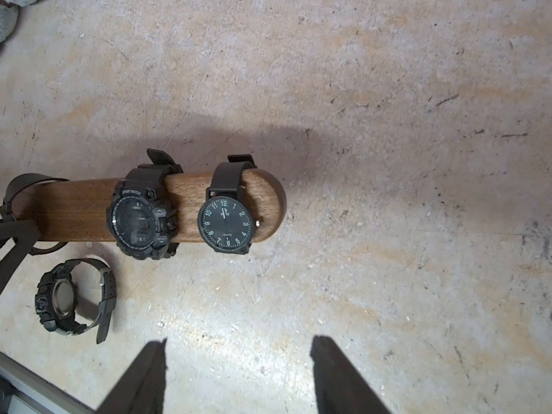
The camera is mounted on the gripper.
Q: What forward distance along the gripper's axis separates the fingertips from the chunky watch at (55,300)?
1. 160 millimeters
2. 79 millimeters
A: 1
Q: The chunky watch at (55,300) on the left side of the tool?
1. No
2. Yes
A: 2
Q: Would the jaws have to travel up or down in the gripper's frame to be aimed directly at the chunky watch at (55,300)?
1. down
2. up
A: 1
